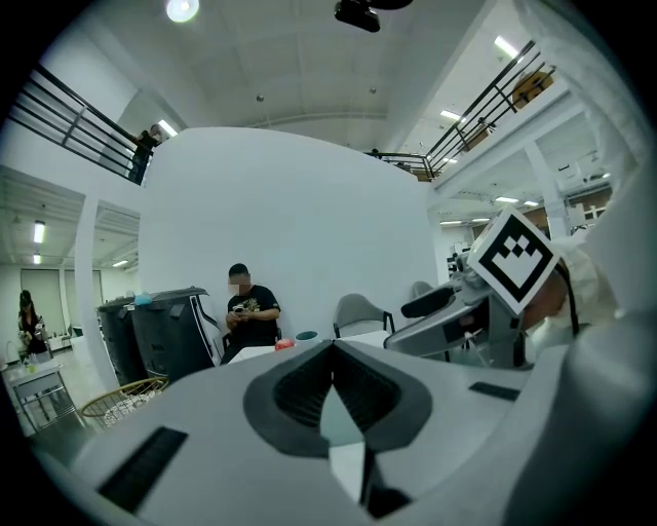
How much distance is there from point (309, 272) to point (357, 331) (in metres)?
0.764

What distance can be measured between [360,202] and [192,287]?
1.991 metres

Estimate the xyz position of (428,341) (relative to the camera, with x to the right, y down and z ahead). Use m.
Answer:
(0.090, 0.071, 0.117)

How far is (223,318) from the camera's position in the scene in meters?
1.400

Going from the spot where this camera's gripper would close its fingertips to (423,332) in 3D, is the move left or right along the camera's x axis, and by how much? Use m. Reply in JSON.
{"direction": "right", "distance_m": 0.078}

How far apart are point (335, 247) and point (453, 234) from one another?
21.735 ft

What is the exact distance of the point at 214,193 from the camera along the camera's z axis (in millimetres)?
1470

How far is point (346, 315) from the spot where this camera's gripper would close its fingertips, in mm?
1364

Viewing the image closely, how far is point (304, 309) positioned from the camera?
1.470m

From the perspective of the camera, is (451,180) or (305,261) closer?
(305,261)

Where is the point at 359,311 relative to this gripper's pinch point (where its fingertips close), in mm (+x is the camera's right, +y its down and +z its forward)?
(289, 412, 1324)

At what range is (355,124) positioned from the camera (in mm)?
4285

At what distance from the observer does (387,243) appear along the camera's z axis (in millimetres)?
1547

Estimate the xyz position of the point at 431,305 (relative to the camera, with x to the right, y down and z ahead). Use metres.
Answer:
(0.157, 0.065, 0.208)

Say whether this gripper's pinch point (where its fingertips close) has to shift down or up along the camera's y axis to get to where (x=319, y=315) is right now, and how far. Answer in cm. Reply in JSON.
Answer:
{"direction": "down", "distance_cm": 46.4}

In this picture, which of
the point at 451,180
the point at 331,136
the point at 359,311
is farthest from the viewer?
the point at 331,136

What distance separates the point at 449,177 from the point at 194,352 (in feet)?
15.764

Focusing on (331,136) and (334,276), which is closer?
(334,276)

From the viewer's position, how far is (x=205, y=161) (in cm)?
148.7

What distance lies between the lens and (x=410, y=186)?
159.7cm

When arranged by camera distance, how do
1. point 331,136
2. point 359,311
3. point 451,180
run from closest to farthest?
point 359,311, point 451,180, point 331,136

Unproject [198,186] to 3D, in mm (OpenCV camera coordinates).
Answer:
(-1603, -950, 1466)

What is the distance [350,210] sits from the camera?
1.539 meters

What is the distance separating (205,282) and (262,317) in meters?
0.845

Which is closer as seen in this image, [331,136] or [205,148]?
[205,148]

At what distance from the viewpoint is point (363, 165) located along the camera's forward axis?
5.166 ft

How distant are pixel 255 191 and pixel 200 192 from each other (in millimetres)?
758
